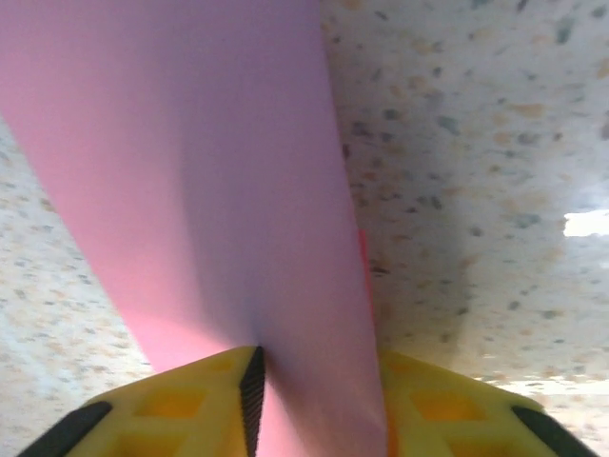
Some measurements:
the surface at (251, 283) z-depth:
88 millimeters
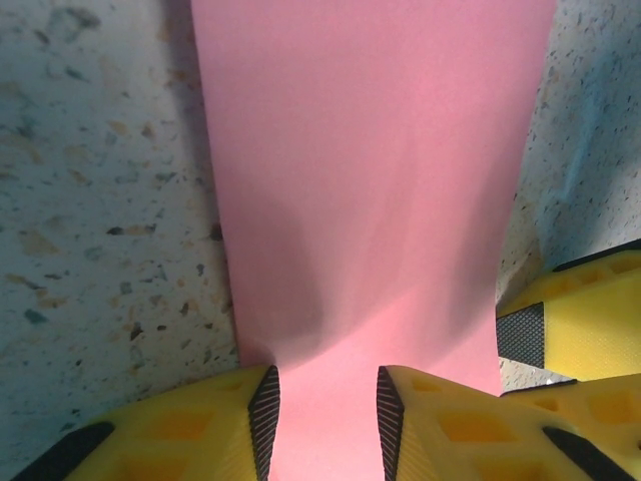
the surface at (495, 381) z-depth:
171 millimeters
